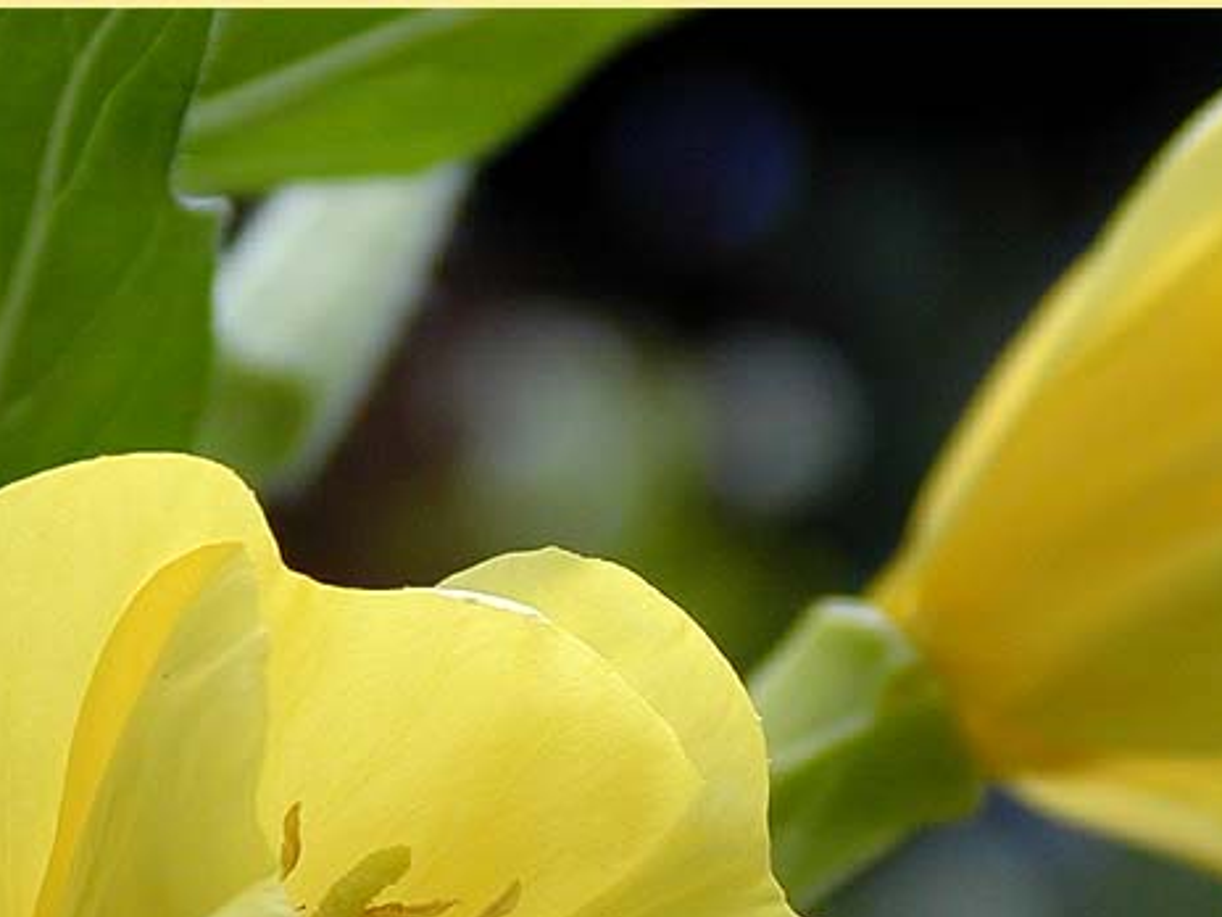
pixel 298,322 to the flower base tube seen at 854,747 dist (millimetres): 36
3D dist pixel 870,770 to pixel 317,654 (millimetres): 68
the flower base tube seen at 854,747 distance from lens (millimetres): 228
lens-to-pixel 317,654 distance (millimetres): 164
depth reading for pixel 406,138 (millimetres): 217
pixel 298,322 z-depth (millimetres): 227
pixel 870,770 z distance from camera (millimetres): 228
